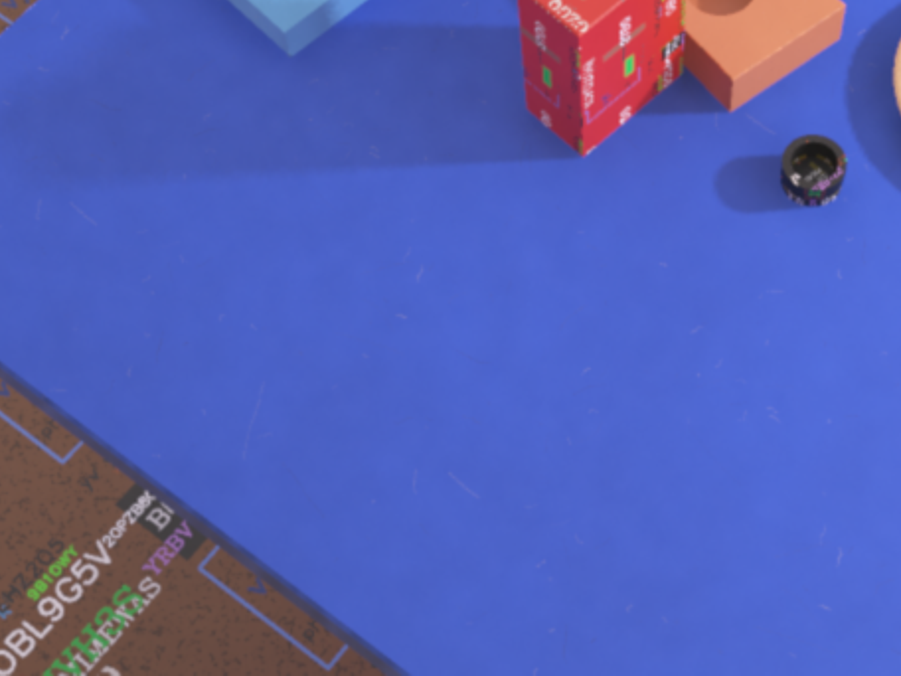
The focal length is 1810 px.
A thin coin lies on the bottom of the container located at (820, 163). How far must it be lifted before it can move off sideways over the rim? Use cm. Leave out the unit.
1.3
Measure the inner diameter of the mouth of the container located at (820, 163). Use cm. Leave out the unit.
2.2
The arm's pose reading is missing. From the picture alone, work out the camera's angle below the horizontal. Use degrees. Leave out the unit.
64
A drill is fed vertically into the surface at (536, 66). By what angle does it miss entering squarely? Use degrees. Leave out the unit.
90
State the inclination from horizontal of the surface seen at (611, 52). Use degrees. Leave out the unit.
90
